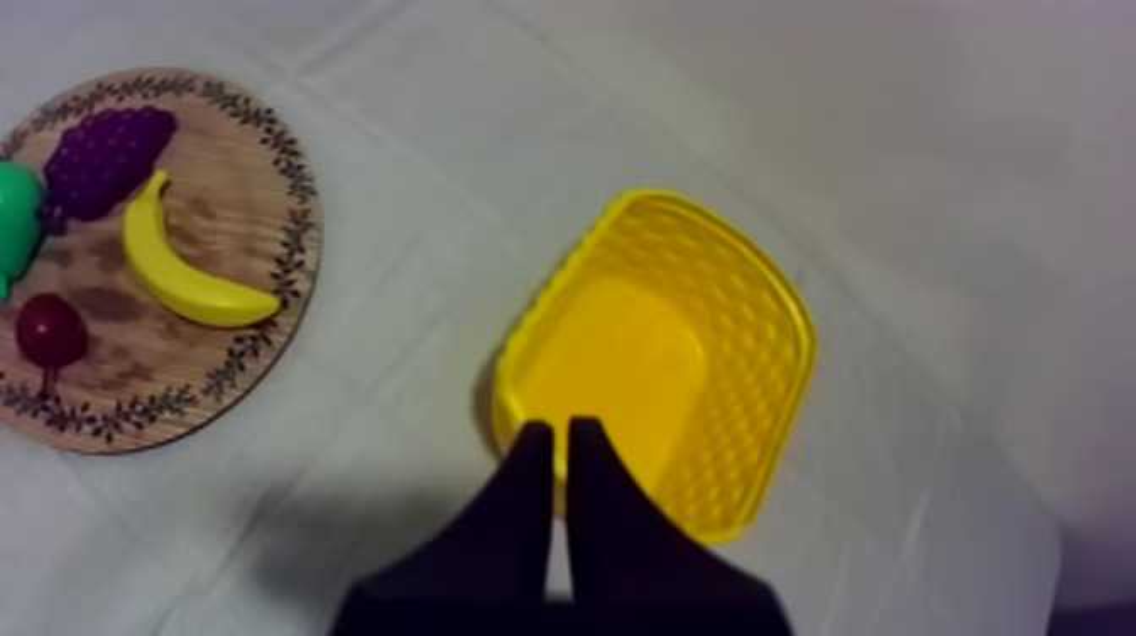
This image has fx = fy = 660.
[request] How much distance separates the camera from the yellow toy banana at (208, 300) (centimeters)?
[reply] Approximately 35.4 centimeters
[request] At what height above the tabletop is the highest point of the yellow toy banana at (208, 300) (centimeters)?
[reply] Approximately 3.8 centimeters
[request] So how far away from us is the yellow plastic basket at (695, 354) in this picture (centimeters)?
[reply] Approximately 51.3 centimeters
